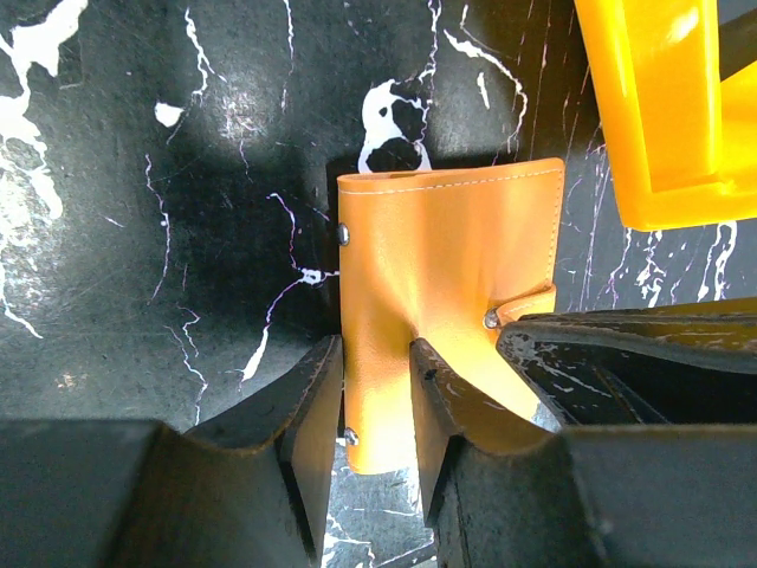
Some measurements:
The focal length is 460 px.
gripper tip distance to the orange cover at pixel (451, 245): 1.6 inches
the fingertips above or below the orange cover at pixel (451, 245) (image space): below
